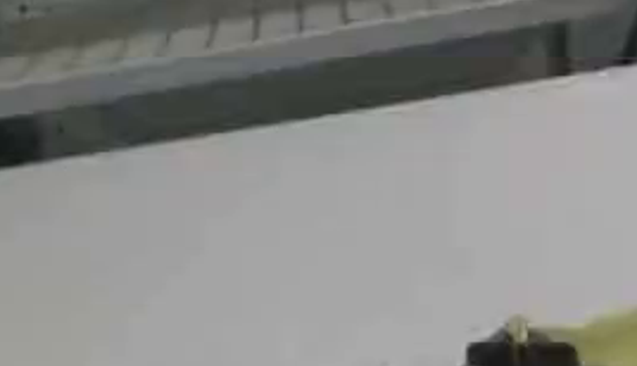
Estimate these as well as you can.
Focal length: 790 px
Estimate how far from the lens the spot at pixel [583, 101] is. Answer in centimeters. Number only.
50.4

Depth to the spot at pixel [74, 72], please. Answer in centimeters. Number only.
101.7

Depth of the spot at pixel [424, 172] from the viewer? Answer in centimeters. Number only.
45.4

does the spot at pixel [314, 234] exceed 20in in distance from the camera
no

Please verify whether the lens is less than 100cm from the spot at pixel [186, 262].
yes

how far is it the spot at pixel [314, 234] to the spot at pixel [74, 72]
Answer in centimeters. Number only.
68.6

